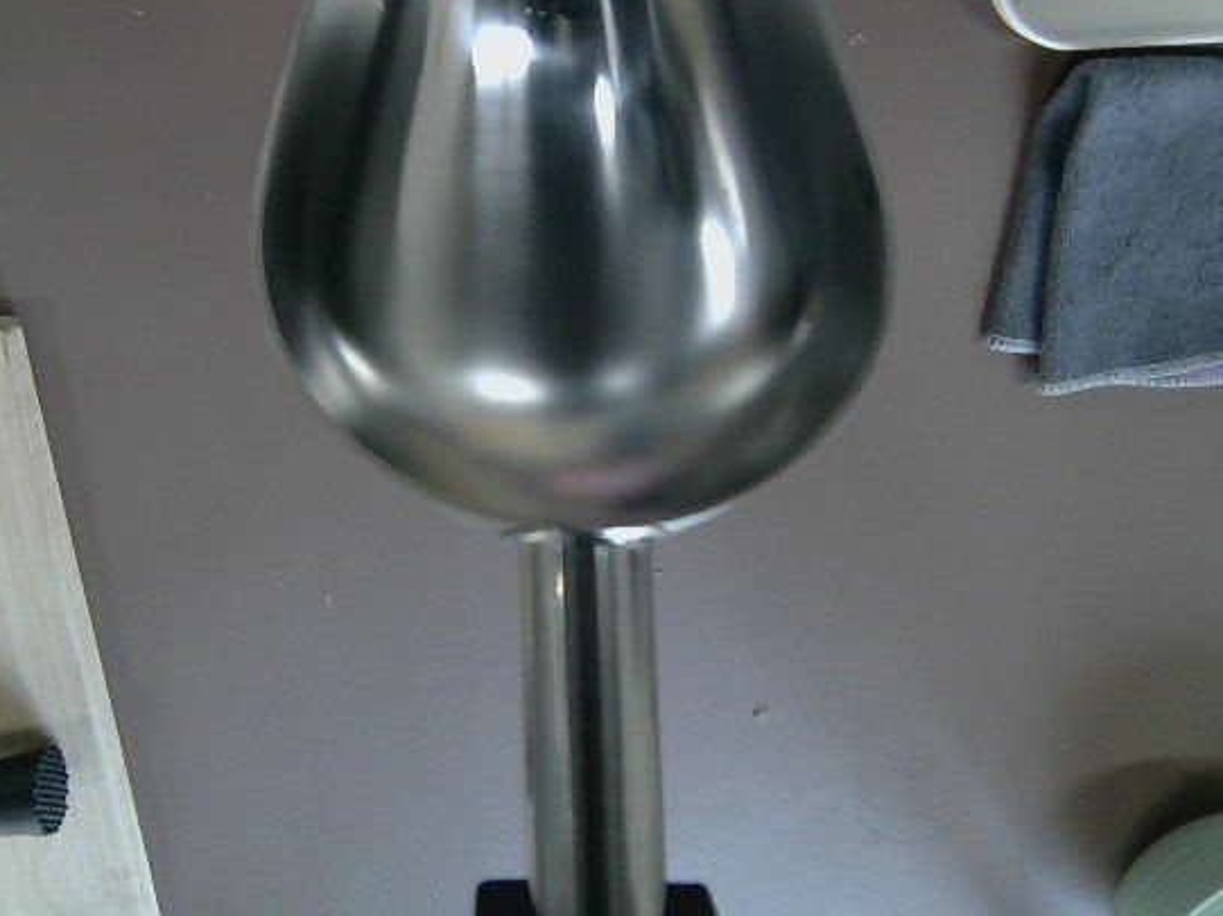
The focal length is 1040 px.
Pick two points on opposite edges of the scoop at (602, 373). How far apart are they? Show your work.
Actual size ≈ 7.1 cm
Edges: (299, 373), (860, 373)
Apparent size = 860 - 299 = 561 px
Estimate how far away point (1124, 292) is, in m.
0.398
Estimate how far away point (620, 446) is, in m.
0.116
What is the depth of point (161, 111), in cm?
35.2
